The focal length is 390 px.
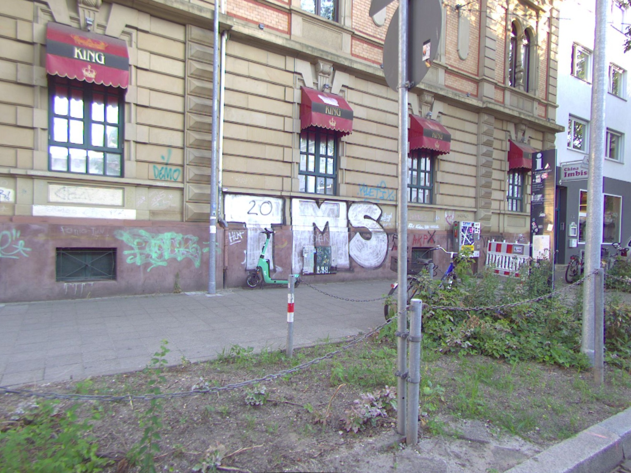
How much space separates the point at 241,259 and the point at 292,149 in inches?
105

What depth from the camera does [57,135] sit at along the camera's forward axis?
6.30 m

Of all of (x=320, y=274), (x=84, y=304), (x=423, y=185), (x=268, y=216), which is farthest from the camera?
(x=423, y=185)

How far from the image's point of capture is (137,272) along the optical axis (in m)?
6.81

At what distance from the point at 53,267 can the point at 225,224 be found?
3.04 meters

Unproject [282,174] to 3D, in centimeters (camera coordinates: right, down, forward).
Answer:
(-75, -133, 863)

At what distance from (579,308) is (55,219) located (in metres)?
7.34

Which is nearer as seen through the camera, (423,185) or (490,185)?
(423,185)

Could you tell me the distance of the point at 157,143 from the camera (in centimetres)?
711

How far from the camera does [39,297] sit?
6.02 metres

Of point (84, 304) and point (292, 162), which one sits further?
point (292, 162)

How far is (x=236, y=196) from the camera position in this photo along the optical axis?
8061 mm

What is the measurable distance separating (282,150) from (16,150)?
4.80m

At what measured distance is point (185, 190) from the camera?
24.0ft

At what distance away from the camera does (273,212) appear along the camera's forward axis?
855 cm

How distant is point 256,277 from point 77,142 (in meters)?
3.96

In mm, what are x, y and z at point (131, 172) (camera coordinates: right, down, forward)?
(-3279, -1096, 6820)

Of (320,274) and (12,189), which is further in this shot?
(320,274)

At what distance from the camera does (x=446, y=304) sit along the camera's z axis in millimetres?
4977

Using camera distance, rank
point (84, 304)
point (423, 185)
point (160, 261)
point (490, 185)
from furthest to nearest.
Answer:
1. point (490, 185)
2. point (423, 185)
3. point (160, 261)
4. point (84, 304)

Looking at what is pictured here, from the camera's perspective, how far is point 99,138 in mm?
6632

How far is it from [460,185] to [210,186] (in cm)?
814

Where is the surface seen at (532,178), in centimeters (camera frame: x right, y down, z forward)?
(386, -99, 709)
